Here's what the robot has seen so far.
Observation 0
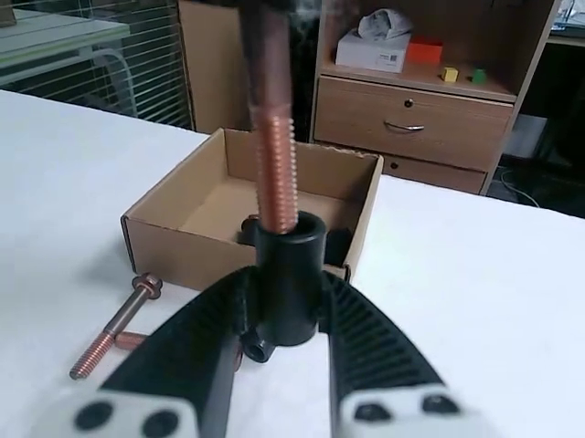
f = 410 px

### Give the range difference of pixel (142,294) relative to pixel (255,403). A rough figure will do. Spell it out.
four centimetres

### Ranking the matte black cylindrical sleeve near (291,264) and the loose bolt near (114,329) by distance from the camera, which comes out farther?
the loose bolt

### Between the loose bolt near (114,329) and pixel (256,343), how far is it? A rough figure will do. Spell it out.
eight centimetres

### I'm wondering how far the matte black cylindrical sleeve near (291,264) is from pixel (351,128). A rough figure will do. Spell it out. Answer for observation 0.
one hundred ten centimetres

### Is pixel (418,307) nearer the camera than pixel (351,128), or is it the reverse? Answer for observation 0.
pixel (418,307)

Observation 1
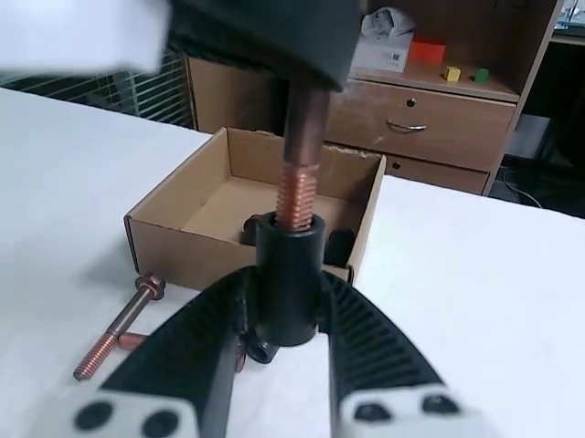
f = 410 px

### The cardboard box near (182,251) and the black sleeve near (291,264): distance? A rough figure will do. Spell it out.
seventeen centimetres

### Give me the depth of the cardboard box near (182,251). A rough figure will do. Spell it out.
twenty-seven centimetres

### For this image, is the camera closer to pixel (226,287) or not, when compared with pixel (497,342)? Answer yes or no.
yes

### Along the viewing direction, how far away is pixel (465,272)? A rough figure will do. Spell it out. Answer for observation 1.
thirty-two centimetres

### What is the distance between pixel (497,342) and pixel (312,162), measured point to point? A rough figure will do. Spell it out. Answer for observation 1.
twenty-two centimetres

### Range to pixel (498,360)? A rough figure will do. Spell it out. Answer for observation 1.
twenty-five centimetres

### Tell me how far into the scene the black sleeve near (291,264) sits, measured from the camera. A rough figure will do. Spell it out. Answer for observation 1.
eleven centimetres

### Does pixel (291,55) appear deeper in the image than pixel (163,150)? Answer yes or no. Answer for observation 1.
no

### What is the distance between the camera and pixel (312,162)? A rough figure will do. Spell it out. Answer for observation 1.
eleven centimetres

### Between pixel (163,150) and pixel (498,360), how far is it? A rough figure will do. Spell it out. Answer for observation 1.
thirty-seven centimetres

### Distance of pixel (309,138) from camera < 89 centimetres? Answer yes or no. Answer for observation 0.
no

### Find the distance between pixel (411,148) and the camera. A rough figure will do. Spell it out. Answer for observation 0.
one hundred fourteen centimetres

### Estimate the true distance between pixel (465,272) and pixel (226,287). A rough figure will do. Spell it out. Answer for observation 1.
twenty-five centimetres

